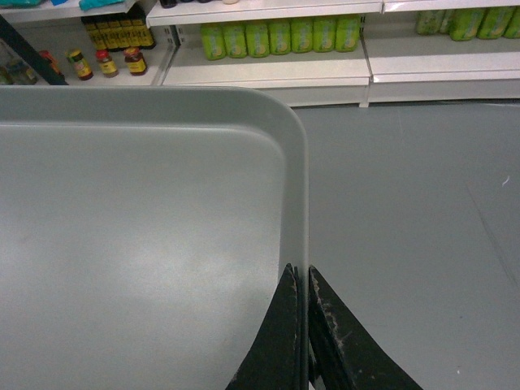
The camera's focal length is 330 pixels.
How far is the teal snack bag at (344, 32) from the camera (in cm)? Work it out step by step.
Real size ≈ 9.8 cm
Opposite edges: (336, 32), (359, 32)
Size in the image = 359 - 336 = 23 px
Depth = focal length · real size / size in the image = 330 · 9.8 / 23 = 140.6 cm
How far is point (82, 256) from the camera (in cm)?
11.7
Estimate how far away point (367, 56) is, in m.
1.433
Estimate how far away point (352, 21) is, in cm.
135.8
